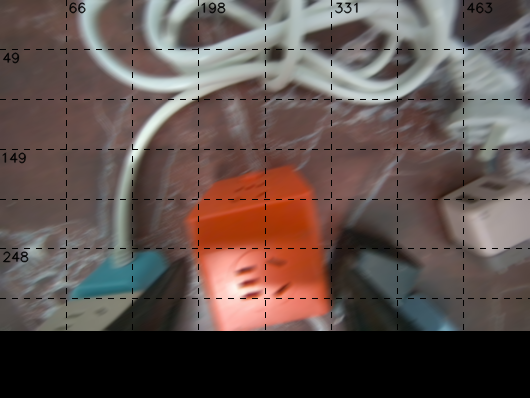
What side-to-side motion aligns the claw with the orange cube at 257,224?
0.2 centimeters to the left

